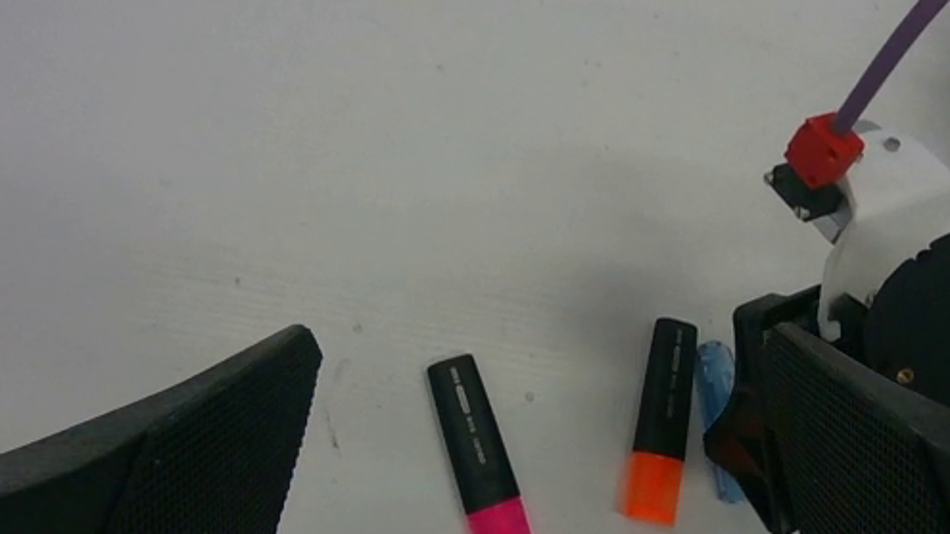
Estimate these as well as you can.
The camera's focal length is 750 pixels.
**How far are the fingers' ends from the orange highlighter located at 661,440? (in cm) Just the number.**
24.4

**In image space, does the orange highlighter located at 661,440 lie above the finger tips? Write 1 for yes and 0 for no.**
0

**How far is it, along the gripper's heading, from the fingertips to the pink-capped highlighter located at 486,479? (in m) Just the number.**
0.076

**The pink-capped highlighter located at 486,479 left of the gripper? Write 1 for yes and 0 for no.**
1

